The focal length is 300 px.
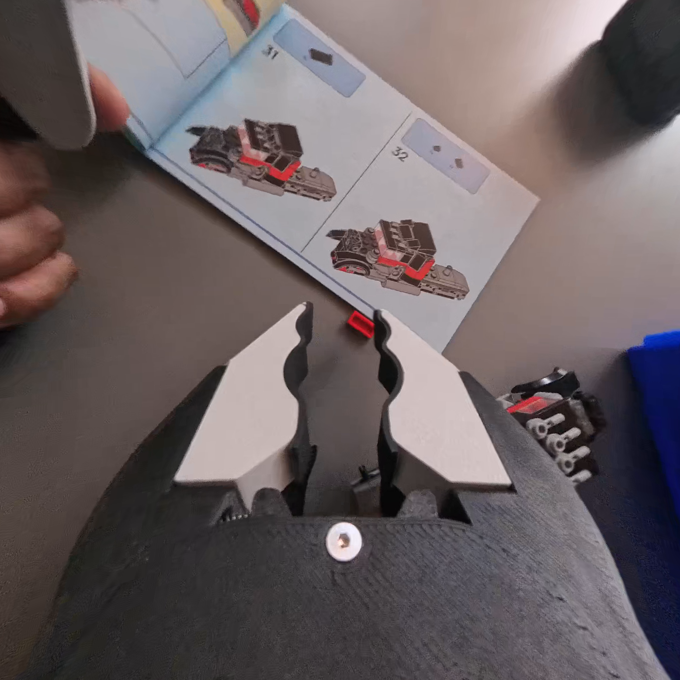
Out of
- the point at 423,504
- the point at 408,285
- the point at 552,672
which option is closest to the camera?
the point at 552,672

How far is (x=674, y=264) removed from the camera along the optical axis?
0.609 feet

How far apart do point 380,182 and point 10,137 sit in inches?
6.16

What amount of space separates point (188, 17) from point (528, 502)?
0.23m

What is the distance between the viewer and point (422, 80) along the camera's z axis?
18.3 cm

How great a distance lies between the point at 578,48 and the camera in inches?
7.77

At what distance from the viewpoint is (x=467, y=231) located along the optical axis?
174mm

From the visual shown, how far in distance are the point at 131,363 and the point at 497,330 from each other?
197 mm

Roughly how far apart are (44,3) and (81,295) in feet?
0.36

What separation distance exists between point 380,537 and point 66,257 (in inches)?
6.46

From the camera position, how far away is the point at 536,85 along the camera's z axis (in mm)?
191

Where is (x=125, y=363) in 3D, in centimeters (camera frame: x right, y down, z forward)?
(-10.7, 1.2, 15.0)

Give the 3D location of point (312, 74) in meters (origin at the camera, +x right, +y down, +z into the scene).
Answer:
(-0.016, -0.158, 0.176)

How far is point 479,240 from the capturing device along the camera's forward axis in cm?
17.5

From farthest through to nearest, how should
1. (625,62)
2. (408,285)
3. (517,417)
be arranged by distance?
(625,62) > (408,285) > (517,417)

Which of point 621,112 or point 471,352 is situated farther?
point 621,112

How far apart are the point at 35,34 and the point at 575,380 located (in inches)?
9.55

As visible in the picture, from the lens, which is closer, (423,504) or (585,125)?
(423,504)

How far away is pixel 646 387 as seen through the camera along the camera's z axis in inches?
6.36

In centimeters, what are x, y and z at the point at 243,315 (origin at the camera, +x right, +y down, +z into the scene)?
(-5.1, -1.3, 15.9)

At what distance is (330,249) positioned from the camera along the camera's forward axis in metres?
0.17

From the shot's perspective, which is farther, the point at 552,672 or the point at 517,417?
the point at 517,417

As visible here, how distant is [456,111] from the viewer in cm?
18.3
